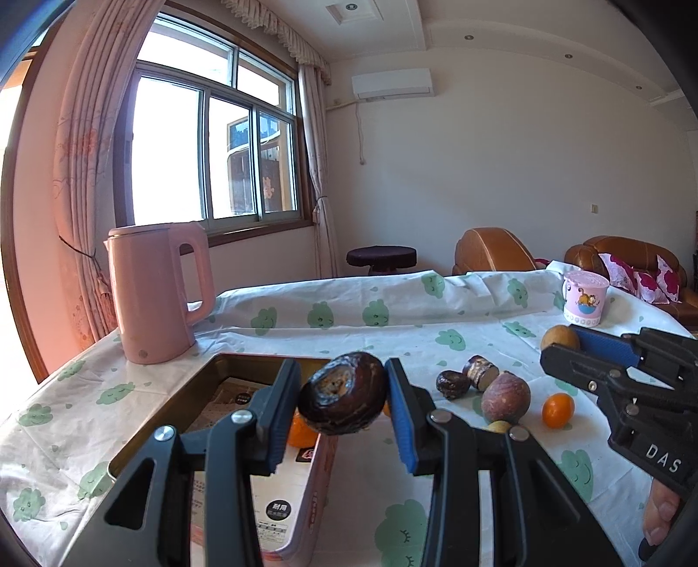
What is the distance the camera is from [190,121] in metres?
1.115

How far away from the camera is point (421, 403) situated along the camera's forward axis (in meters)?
0.087

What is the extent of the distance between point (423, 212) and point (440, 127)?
0.904 m

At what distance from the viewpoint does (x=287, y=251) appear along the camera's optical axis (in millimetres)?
2045

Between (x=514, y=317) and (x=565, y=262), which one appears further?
(x=565, y=262)

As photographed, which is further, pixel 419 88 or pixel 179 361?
pixel 419 88

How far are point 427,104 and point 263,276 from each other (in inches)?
87.99

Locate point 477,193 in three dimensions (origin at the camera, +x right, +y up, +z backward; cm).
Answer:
(128.5, 99.3, -215.9)

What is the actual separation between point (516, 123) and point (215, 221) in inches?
109.26

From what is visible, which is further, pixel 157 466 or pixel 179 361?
pixel 179 361

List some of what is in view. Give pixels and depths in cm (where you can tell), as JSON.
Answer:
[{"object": "open pink tin", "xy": [312, 489], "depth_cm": 13.1}, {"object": "yellow-brown fruit", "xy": [555, 338], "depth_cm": 11.7}, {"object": "small orange", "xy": [557, 410], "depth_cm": 16.7}, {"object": "cloud-print cloth", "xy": [262, 319], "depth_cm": 44.6}, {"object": "dark fruit", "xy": [343, 393], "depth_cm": 10.2}, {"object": "lidded pink cup", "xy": [585, 299]}]

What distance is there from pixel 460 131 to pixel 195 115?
2.244 metres

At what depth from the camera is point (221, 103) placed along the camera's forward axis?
1.296 meters

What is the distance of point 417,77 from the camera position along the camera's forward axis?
182.2cm

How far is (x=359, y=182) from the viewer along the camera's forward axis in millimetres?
2475

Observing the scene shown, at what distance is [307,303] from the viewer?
1.495 feet

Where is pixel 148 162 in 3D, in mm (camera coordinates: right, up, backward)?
(-946, 668, -928)

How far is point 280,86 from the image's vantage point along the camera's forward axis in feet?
6.425
